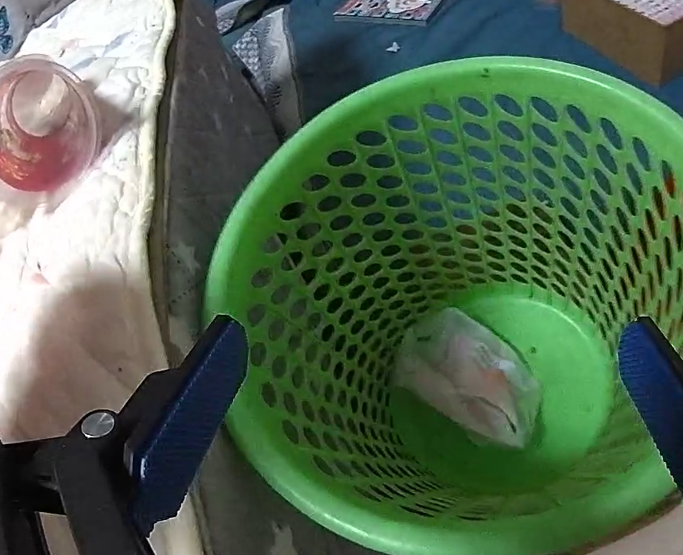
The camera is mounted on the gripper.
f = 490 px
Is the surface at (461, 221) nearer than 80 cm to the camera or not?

Yes

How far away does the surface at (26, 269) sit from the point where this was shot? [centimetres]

Approx. 26.3 cm

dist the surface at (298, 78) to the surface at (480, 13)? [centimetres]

Approx. 34.1 cm

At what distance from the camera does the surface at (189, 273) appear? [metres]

Approx. 0.253 m

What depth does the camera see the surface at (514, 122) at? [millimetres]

Approx. 289 mm

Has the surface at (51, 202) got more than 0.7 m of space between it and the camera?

No

